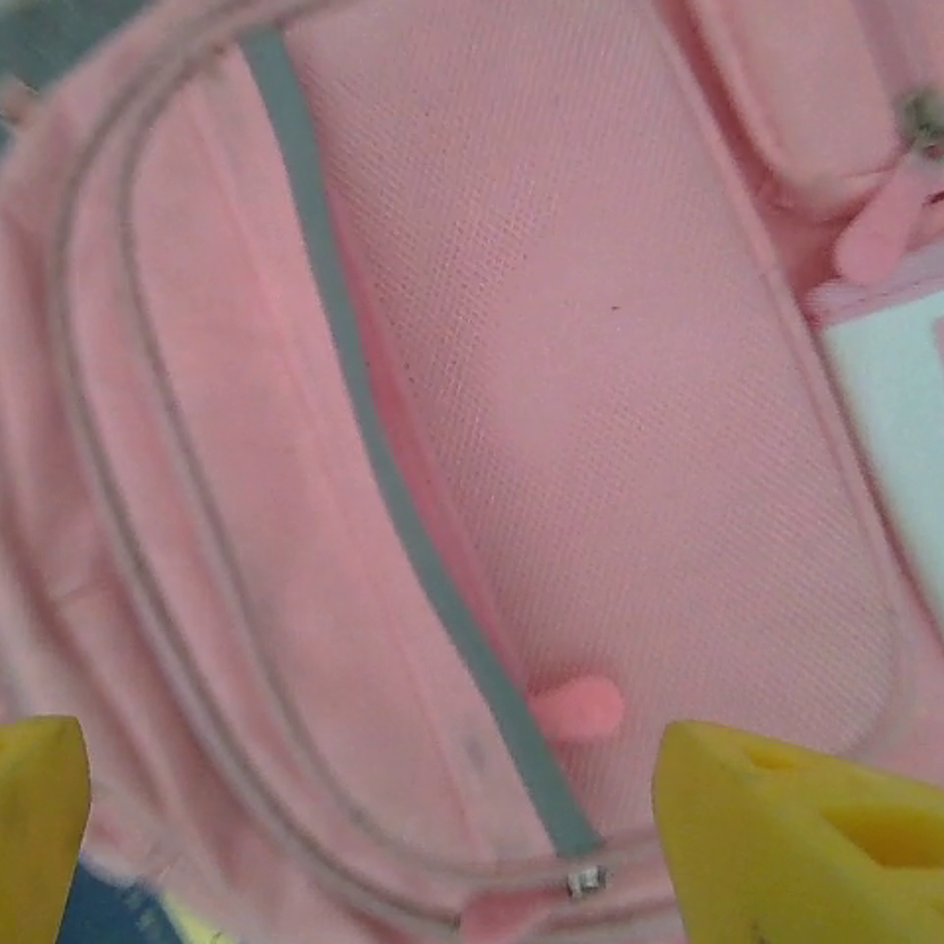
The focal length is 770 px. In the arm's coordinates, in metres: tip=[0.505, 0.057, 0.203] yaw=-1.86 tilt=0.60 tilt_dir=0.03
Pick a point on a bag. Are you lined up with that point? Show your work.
Bag: pixel (408, 461)
Going straight down, the gripper lands at: (451, 658)
Gap right in the picture: about -0.010 m
Gap up in the picture: about 0.046 m
Picture right, in the arm's axes = (cos(yaw), sin(yaw)) = (cos(-1.86), sin(-1.86)) = (-0.285, -0.958)
Picture up, in the arm's axes = (-sin(yaw), cos(yaw)) = (0.958, -0.285)
Move = gap right * picture right + gap up * picture up = -0.010 * (-0.285, -0.958) + 0.046 * (0.958, -0.285) = (0.047, -0.004) m
Goal = tip + move = (0.505, 0.057) + (0.047, -0.004) = (0.552, 0.053) m
Distance to move = sqrt(0.047^2 + (-0.004)^2) = 0.047 m
Lined up (within 0.02 m)? 0.047 >= 0.02, so no
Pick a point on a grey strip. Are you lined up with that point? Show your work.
Grey strip: pixel (573, 836)
Going straight down, the gripper lands at: (451, 658)
Gap right in the picture: about 0.027 m
Gap up in the picture: about -0.042 m
Picture right, in the arm's axes = (cos(yaw), sin(yaw)) = (cos(-1.86), sin(-1.86)) = (-0.285, -0.958)
Picture up, in the arm's axes = (-sin(yaw), cos(yaw)) = (0.958, -0.285)
Move = gap right * picture right + gap up * picture up = 0.027 * (-0.285, -0.958) + (-0.042) * (0.958, -0.285) = (-0.048, -0.014) m
Goal = tip + move = (0.505, 0.057) + (-0.048, -0.014) = (0.457, 0.043) m
Distance to move = sqrt((-0.048)^2 + (-0.014)^2) = 0.050 m
Lined up (within 0.02 m)? 0.050 >= 0.02, so no
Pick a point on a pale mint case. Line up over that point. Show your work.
Pale mint case: pixel (905, 343)
Going straight down, the gripper lands at: (451, 658)
Gap right in the picture: about 0.107 m
Gap up in the picture: about 0.074 m
Picture right, in the arm's axes = (cos(yaw), sin(yaw)) = (cos(-1.86), sin(-1.86)) = (-0.285, -0.958)
Picture up, in the arm's axes = (-sin(yaw), cos(yaw)) = (0.958, -0.285)
Move = gap right * picture right + gap up * picture up = 0.107 * (-0.285, -0.958) + 0.074 * (0.958, -0.285) = (0.040, -0.124) m
Goal = tip + move = (0.505, 0.057) + (0.040, -0.124) = (0.545, -0.067) m
Distance to move = sqrt(0.040^2 + (-0.124)^2) = 0.130 m
Lined up before moving (within 0.02 m)? 0.130 >= 0.02, so no
